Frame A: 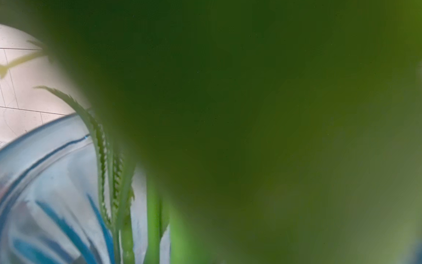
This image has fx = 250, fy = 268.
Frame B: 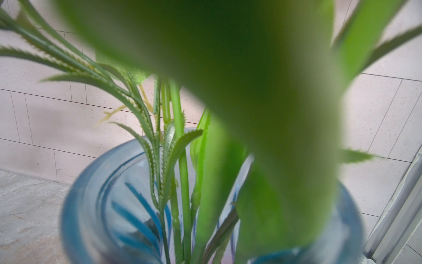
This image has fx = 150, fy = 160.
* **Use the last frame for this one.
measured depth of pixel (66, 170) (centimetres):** 35
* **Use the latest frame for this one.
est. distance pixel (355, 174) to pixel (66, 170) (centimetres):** 63
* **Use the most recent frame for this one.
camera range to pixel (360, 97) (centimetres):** 27
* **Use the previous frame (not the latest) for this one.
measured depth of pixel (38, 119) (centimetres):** 45
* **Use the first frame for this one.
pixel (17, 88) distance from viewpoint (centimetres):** 43
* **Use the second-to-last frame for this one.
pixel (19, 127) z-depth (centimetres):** 46
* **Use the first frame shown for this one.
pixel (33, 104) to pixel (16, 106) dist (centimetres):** 4
